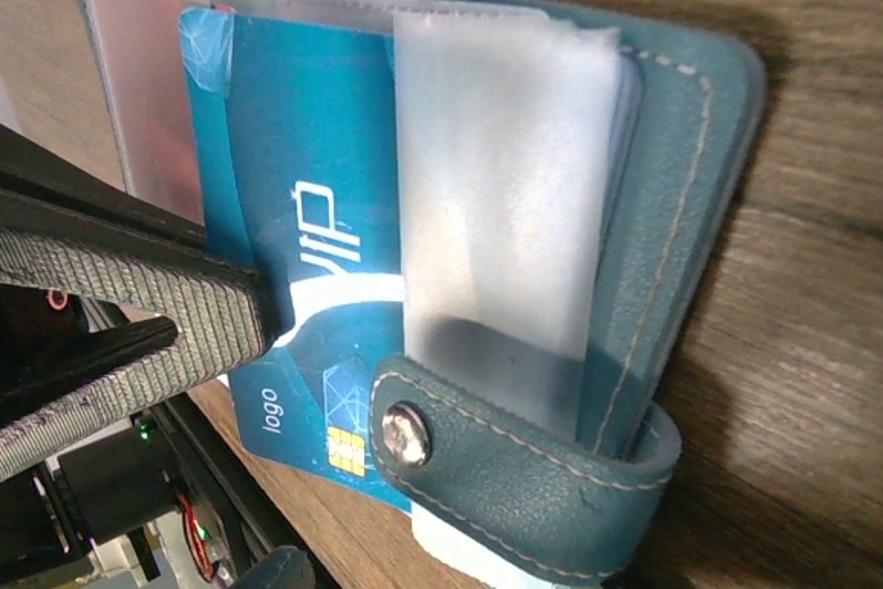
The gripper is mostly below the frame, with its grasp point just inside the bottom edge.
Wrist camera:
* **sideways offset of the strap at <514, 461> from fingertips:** Right: 0.9 centimeters.
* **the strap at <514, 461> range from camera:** 7.5 centimeters.
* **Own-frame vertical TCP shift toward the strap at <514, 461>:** Up.
